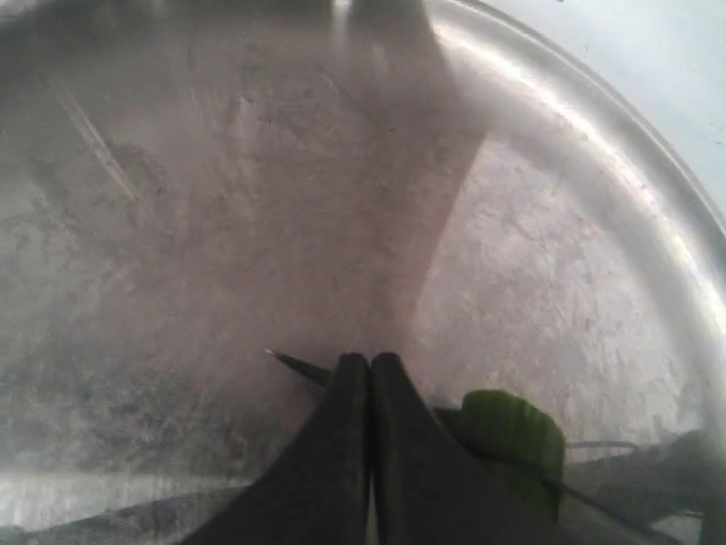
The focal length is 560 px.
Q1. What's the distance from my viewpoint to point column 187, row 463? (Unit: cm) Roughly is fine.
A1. 12 cm

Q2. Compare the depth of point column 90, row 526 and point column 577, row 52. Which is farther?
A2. point column 577, row 52

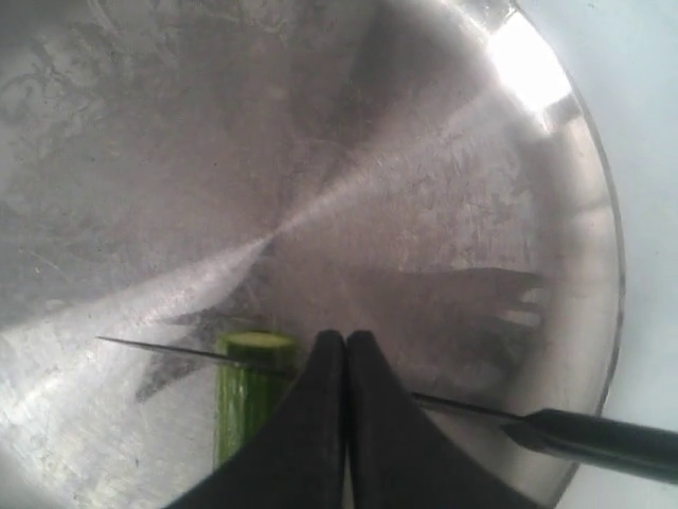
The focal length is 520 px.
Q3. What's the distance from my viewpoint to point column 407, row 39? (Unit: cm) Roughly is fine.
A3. 22 cm

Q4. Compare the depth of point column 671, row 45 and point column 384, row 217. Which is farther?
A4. point column 671, row 45

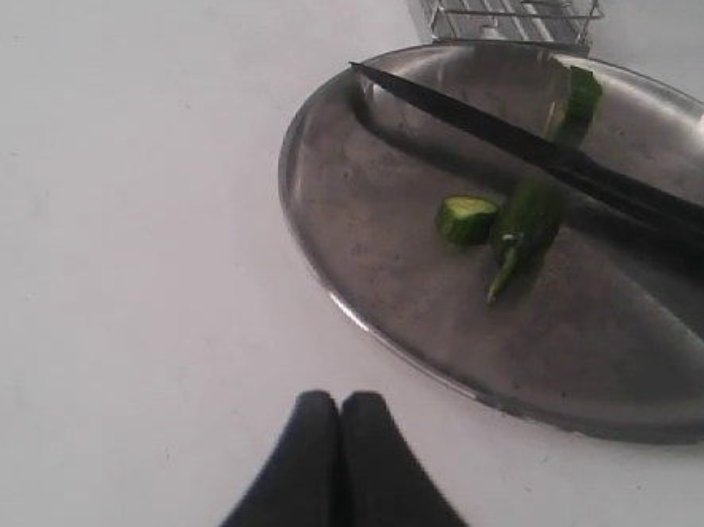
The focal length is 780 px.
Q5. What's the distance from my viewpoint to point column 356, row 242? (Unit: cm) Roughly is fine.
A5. 33 cm

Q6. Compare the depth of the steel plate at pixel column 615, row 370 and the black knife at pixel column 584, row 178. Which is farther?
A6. the black knife

